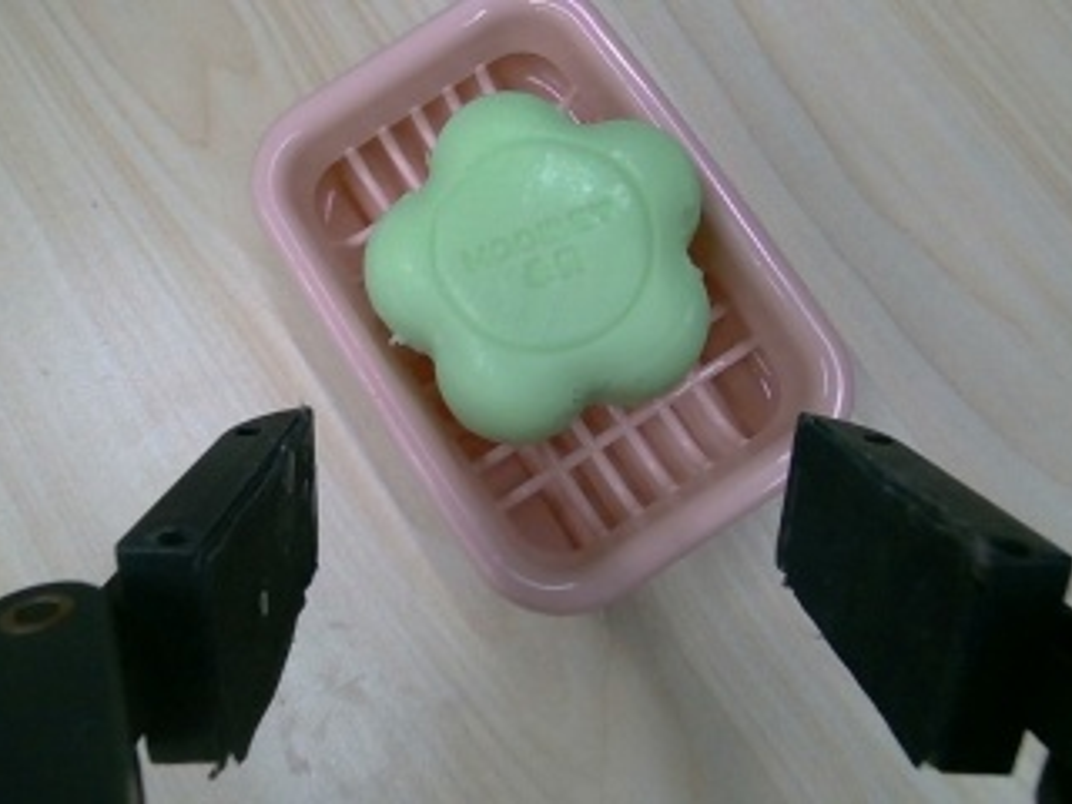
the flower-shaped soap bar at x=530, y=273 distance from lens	13 cm
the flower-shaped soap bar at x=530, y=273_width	6 cm
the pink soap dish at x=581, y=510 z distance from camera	16 cm
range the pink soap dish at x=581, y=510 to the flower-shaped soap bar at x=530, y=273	6 cm
